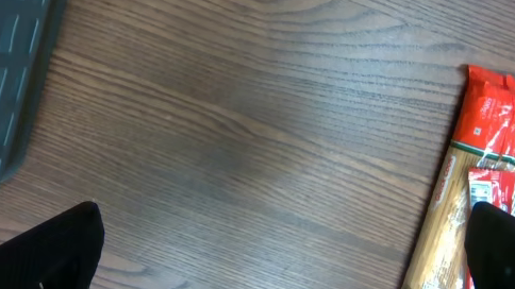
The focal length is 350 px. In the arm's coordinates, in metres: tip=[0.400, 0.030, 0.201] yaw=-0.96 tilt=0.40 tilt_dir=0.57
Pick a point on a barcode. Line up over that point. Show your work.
Barcode: at (480, 187)
Going straight down, the gripper lands at: (274, 124)
Offset right in the image ≈ 0.162 m
Offset up in the image ≈ -0.044 m
Image right, in the arm's axes = (cos(yaw), sin(yaw)) = (cos(-0.96), sin(-0.96)) = (0.574, -0.819)
Image up, in the arm's axes = (-sin(yaw), cos(yaw)) = (0.819, 0.574)
Move = offset right × image right + offset up × image up = 0.162 × (0.574, -0.819) + (-0.044) × (0.819, 0.574) = (0.057, -0.158) m
New position = tip + move = (0.400, 0.030) + (0.057, -0.158) = (0.457, -0.128) m
Distance to move = √(0.057² + (-0.158)²) = 0.168 m
Lined up already (within 0.02 m)? 0.168 ≥ 0.02, so no
